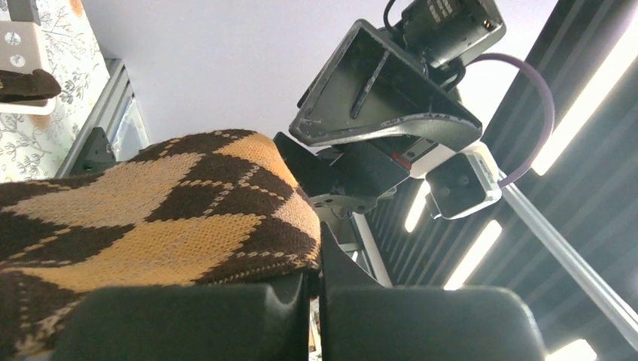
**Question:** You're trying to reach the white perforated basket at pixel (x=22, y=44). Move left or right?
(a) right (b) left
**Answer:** b

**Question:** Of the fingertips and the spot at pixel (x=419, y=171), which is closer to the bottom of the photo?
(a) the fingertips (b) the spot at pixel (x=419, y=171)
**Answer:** a

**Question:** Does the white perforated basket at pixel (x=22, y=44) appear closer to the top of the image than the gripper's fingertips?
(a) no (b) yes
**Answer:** b

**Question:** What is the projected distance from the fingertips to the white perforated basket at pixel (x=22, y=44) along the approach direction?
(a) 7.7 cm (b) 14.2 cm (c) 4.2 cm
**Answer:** b

